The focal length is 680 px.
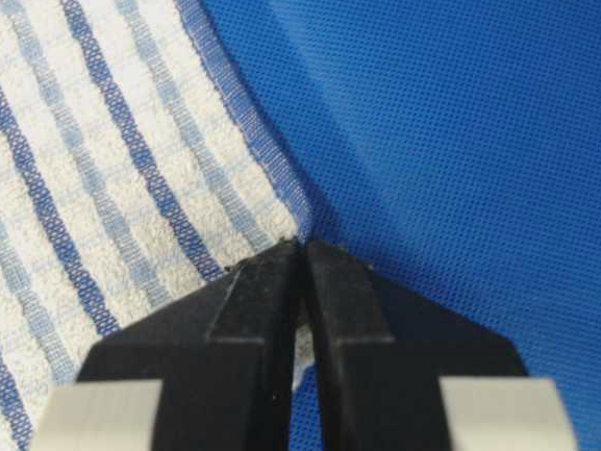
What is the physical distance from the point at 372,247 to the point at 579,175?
4.6 cm

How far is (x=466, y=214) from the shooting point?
141mm

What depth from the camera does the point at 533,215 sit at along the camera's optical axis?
14.1 cm

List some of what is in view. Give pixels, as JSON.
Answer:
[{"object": "towel", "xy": [99, 172]}]

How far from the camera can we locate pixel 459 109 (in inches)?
5.61

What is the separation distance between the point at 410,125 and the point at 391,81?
10 millimetres

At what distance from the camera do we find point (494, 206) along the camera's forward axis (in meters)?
0.14

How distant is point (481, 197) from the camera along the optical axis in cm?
14.1

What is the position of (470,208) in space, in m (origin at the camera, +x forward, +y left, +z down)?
(0.141, -0.035, -0.003)

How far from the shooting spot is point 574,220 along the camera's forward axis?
142 millimetres

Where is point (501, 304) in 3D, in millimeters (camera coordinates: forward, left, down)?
(140, -42, 16)

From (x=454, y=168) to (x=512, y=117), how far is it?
1.7 cm

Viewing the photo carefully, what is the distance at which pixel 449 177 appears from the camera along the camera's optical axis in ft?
0.46

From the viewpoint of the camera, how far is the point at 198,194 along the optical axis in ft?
0.52
